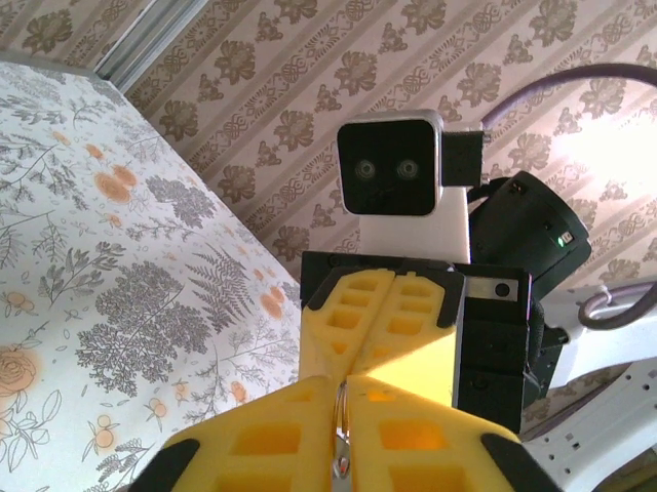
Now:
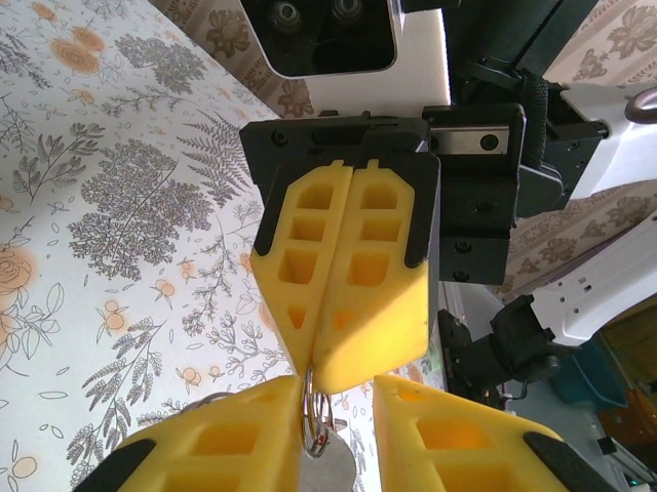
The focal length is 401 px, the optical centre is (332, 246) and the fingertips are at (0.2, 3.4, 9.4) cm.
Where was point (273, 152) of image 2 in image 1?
[326, 269]
